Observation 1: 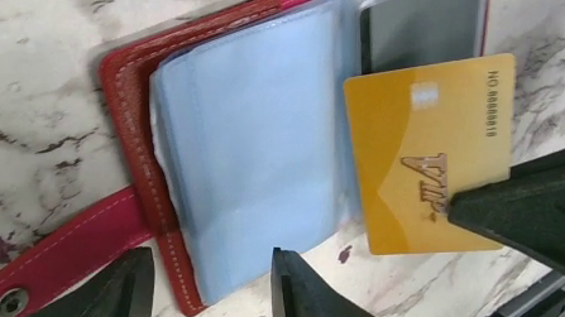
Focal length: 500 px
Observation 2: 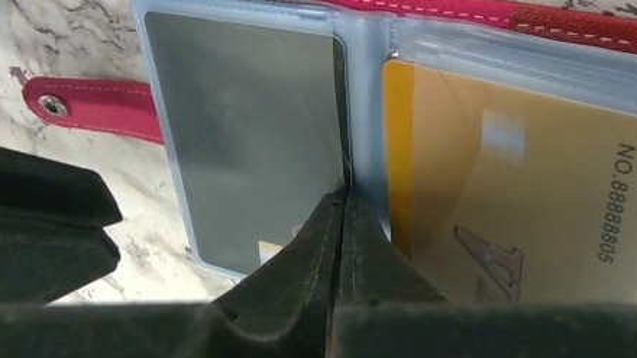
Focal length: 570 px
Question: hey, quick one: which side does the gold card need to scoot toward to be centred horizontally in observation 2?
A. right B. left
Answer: B. left

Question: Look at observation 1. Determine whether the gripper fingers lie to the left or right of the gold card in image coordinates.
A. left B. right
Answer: A. left

